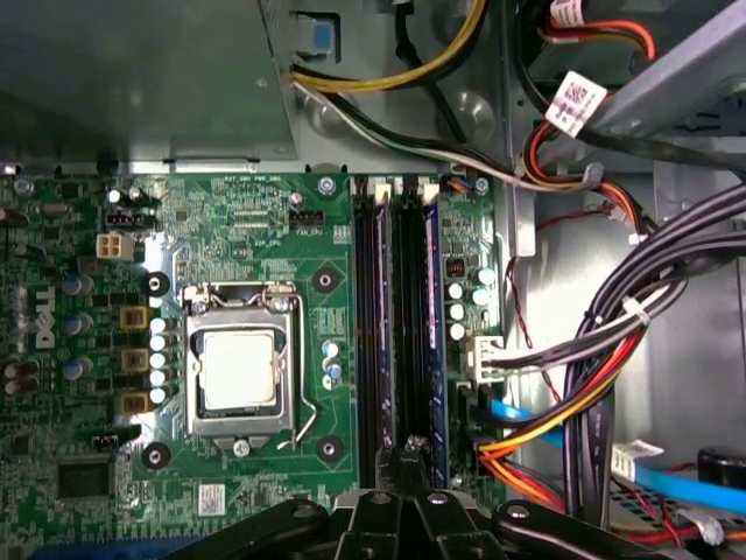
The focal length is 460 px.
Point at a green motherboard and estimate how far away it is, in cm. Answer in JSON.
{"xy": [233, 233], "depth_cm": 20.7}
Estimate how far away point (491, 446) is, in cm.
17.9
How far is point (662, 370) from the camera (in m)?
0.240
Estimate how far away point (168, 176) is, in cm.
20.5
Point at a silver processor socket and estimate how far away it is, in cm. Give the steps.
Location: (239, 371)
Opposite edges: (244, 283), (252, 446)
Apparent size = √((252 - 244)² + (446 - 283)²) = 163 px
Real size ≈ 7.1 cm
Distance from the camera = focal length × real size / apparent size = 460 × 7.1 / 163 = 20.0 cm
